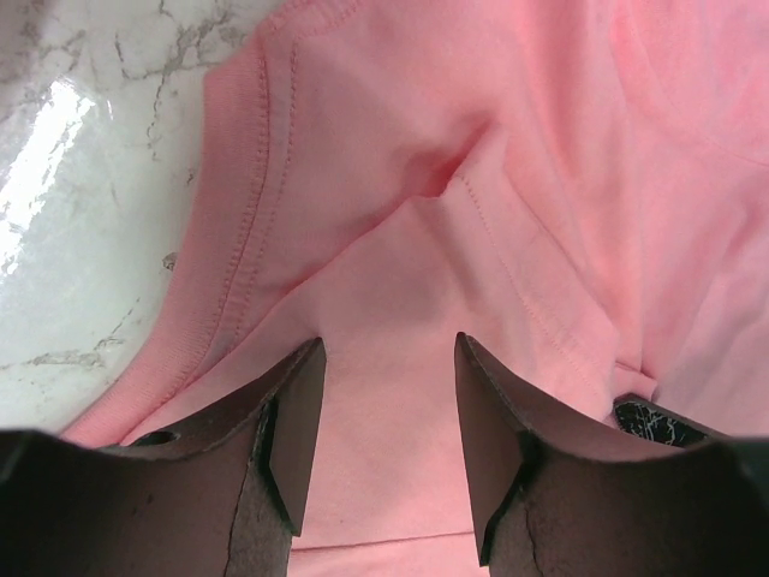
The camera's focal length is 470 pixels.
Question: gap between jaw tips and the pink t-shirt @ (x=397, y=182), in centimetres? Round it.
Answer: My estimate: 5 cm.

